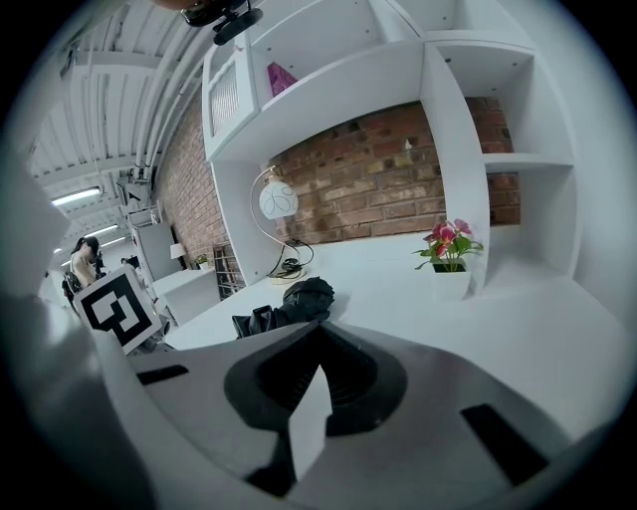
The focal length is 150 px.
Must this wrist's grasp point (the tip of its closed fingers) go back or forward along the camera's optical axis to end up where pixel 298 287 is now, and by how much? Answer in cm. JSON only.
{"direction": "forward", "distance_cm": 17.2}

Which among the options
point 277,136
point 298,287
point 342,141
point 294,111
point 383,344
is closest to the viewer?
point 383,344

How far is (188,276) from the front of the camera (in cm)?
114.6

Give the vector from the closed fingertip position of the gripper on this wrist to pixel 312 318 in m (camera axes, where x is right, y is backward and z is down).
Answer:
(-0.011, -0.143, 0.066)

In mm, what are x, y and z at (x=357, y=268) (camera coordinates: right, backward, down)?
(114, -479, 59)

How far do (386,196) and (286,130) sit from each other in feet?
1.390

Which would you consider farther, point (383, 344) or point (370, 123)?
point (370, 123)

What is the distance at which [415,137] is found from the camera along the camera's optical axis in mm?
402

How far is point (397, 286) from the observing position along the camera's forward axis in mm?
334

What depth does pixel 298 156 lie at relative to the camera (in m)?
0.614

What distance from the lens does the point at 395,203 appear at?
513mm

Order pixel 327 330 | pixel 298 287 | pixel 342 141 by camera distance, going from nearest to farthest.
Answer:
1. pixel 327 330
2. pixel 298 287
3. pixel 342 141

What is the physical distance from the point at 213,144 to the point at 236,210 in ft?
0.840

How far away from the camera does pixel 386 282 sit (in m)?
0.363

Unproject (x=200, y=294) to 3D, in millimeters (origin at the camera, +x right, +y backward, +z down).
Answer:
(-1032, -1043, 373)

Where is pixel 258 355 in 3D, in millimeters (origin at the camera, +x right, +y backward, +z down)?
(-31, -61, 50)

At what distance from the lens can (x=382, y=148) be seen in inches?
18.34

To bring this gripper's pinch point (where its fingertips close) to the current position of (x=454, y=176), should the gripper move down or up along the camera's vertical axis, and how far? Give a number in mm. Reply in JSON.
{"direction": "up", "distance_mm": 225}

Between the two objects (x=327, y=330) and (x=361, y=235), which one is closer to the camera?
(x=327, y=330)

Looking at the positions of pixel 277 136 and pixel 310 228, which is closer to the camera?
pixel 277 136

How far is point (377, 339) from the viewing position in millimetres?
77

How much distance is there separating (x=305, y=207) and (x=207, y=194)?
0.978 metres

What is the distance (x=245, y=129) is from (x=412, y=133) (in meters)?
0.548

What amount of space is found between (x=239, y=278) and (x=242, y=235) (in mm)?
742

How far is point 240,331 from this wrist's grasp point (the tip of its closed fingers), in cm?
14.2

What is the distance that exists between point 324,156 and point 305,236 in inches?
14.74

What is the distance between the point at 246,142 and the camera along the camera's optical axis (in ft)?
1.373
